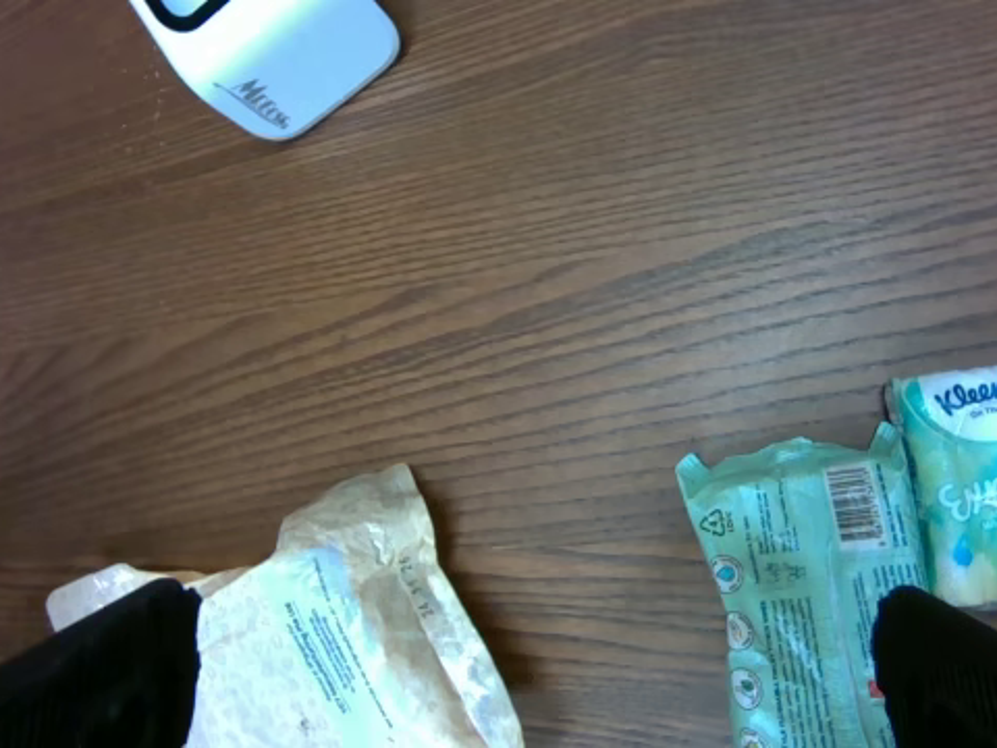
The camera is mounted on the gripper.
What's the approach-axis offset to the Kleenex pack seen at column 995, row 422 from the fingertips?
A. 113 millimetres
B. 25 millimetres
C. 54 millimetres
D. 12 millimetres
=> A.
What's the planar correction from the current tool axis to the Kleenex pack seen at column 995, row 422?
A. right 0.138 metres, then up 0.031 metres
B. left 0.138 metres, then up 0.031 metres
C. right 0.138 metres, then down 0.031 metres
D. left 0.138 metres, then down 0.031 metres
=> C.
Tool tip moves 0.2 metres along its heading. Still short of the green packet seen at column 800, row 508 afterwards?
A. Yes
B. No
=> B.
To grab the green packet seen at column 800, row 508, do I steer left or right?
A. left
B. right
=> B.
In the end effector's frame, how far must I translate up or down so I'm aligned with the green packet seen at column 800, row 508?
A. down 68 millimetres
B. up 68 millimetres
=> A.
